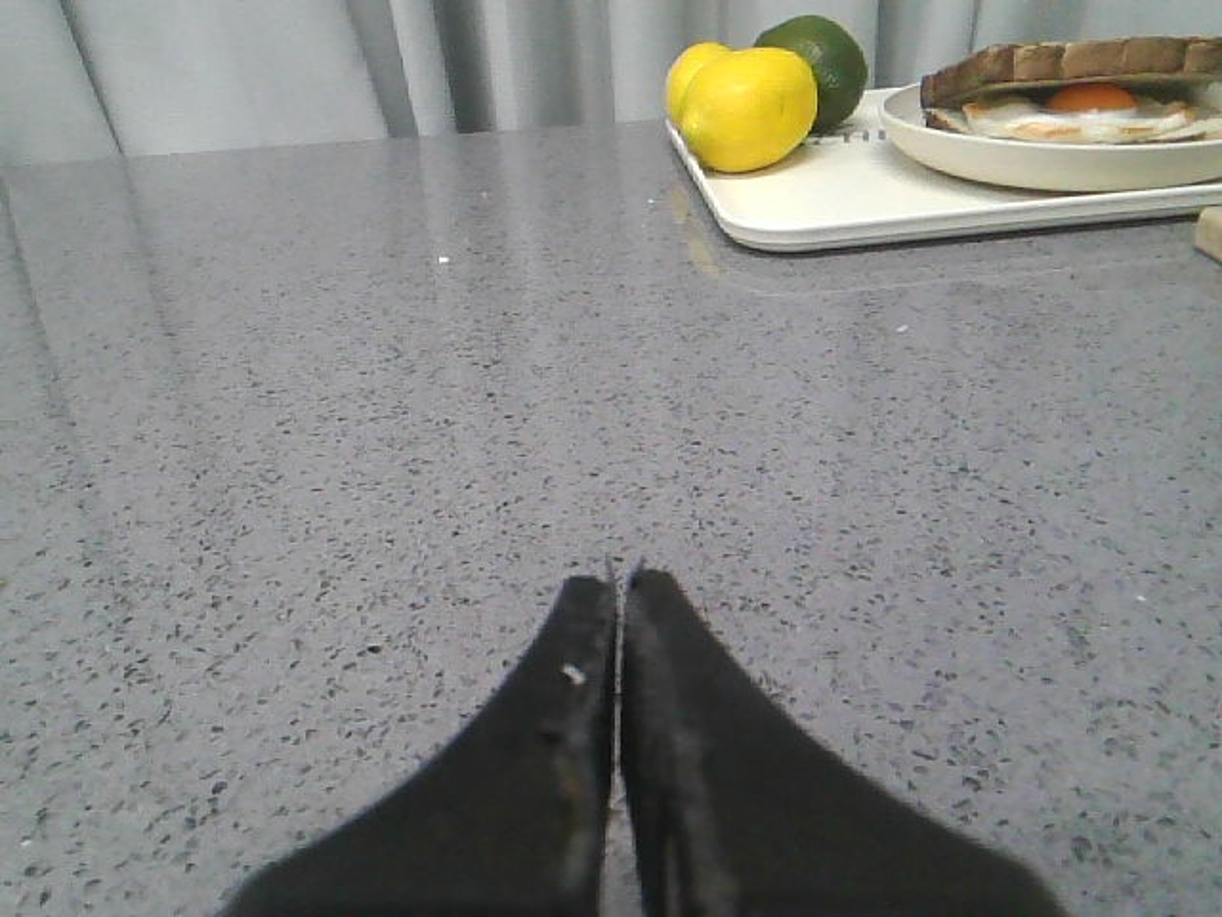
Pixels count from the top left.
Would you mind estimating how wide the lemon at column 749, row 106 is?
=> Something like 7.5 cm.
